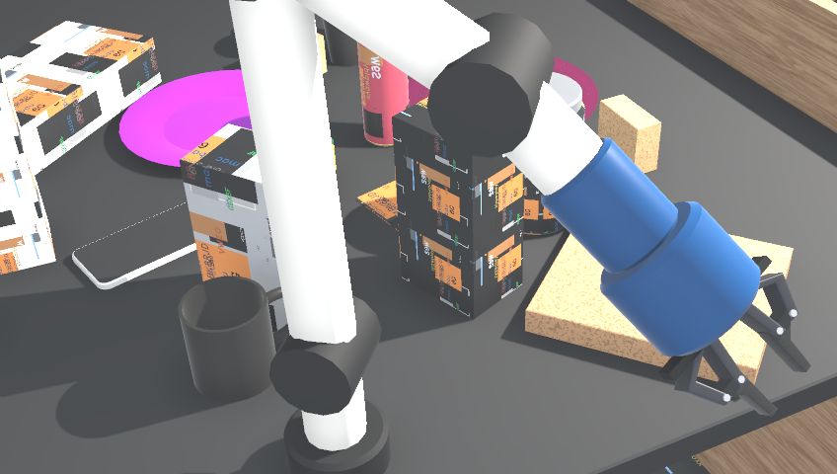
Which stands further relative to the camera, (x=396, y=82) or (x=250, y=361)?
(x=396, y=82)

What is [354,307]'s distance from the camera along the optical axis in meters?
0.780

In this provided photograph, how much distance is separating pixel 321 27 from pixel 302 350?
33.01 inches

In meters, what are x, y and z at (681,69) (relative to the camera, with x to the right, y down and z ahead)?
(0.328, -0.209, 1.349)

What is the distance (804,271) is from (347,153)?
1.651ft

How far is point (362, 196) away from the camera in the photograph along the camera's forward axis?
3.760 ft

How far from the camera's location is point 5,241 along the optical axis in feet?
3.417

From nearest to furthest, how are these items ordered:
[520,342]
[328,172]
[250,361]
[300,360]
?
[328,172] → [300,360] → [250,361] → [520,342]

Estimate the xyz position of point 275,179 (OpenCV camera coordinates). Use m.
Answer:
(-0.089, -0.036, 0.671)

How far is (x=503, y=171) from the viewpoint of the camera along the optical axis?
0.917 meters

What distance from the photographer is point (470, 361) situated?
3.059 feet

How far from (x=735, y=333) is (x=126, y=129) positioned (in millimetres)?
726

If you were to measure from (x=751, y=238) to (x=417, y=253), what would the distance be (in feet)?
1.099

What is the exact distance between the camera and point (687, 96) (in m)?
1.294

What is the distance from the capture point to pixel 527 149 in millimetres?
628

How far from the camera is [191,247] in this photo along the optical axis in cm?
107.4

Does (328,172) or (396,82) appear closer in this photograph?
(328,172)
